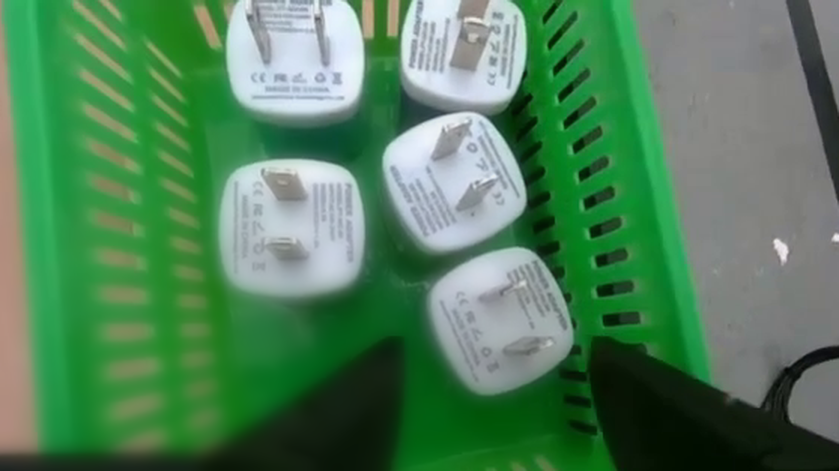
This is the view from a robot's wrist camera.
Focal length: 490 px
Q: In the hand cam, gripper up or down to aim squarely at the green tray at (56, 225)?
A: Up.
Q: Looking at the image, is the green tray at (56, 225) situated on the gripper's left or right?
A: Left.
